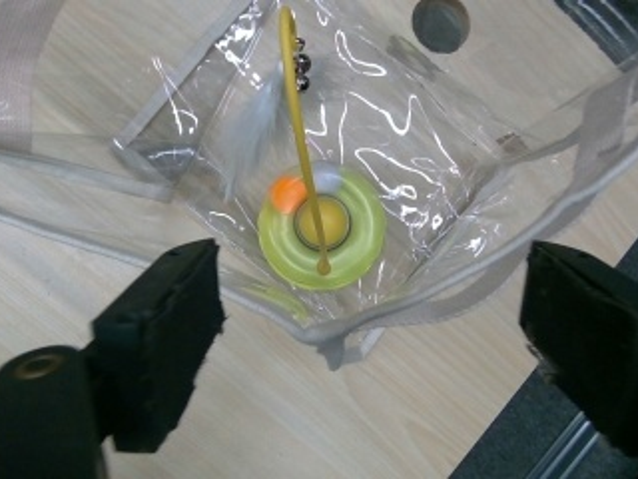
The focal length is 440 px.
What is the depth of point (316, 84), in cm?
33.9
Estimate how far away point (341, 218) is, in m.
0.294
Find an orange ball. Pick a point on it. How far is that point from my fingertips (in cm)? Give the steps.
Where the fingertips would meet: at (366, 264), depth ≈ 11.2 cm
Orange ball: at (288, 192), depth ≈ 29.2 cm
Forward = object depth - fingertip depth = 29.2 - 11.2 = 18.0 cm
Right of the fingertips ≈ -3.9 cm
Down from the fingertips ≈ -3.8 cm
Distance = √(forward² + right² + down²) = √(18.0² + (-3.9)² + (-3.8)²) = 18.8 cm
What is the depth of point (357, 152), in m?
0.342
